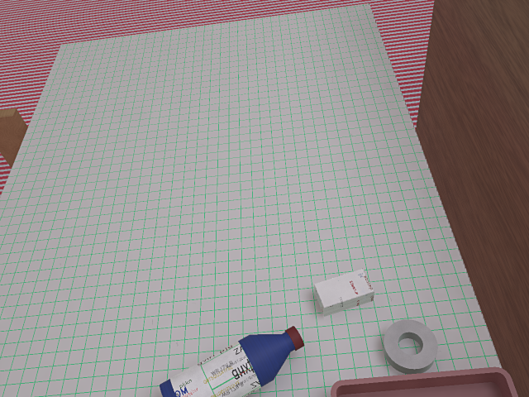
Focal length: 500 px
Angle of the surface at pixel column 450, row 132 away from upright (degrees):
0°
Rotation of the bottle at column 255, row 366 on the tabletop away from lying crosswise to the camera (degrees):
28°
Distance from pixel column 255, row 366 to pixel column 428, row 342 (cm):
23 centimeters
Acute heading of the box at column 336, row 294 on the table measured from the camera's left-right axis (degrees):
16°
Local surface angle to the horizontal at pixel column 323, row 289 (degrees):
0°
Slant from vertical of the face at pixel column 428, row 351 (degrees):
90°
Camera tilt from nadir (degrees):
41°
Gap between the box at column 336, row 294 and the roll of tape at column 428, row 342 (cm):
5 centimeters
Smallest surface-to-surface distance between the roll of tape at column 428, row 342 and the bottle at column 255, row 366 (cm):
11 centimeters
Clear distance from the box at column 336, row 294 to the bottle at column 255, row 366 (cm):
5 centimeters
